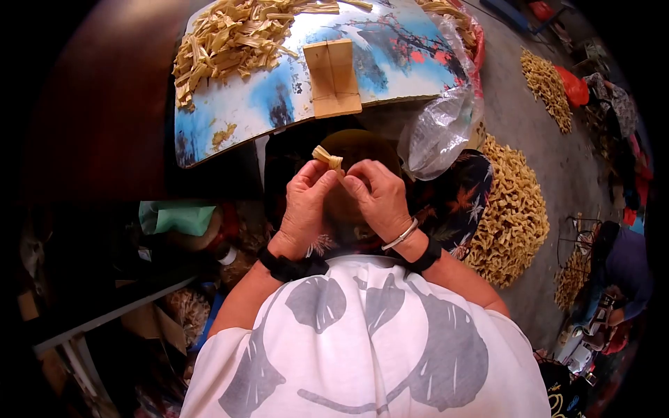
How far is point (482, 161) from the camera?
14.93 inches

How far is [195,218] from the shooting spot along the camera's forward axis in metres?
0.583

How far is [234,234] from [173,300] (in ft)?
1.198

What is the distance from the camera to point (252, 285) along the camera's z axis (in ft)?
0.949

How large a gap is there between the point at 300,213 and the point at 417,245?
0.560ft

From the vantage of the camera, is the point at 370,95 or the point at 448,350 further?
the point at 370,95

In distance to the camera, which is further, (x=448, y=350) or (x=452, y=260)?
(x=452, y=260)

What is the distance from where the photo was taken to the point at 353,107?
0.956 ft

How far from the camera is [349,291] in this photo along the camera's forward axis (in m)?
0.245

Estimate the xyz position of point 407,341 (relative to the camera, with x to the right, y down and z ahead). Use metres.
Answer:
(0.068, 0.106, 0.173)

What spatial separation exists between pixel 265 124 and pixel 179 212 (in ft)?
1.415

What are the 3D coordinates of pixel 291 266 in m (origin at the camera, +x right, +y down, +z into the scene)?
(-0.060, 0.056, 0.301)

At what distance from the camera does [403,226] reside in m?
0.291

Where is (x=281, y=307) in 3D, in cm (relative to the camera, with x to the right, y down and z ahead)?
(-6.0, 9.2, 23.2)

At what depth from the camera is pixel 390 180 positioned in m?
0.288

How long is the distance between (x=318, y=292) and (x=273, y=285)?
72 mm

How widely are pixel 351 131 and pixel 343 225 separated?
0.290m

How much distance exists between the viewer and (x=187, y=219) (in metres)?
0.562

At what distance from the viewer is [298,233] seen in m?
0.293

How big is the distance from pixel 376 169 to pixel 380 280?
155mm
